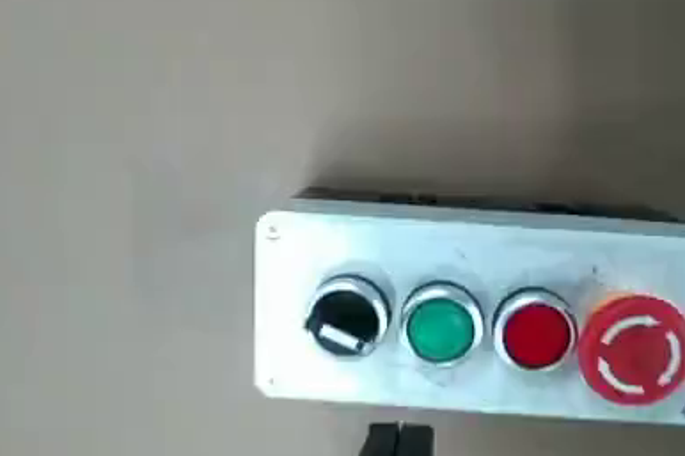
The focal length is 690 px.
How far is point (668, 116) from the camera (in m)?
0.299
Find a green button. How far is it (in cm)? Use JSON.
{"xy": [440, 329], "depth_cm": 23.9}
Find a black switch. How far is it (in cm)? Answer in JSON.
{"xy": [345, 318], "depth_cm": 23.8}
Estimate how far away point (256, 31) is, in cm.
29.5
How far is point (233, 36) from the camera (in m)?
0.296
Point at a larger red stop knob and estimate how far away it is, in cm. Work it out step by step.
Location: (636, 352)
Endpoints: (636, 293), (636, 405)
Size in pixels = 405 - 293 = 112 px
True size ≈ 3.8 cm
Distance = focal length * true size / size in pixels = 690 * 3.8 / 112 = 23.4 cm
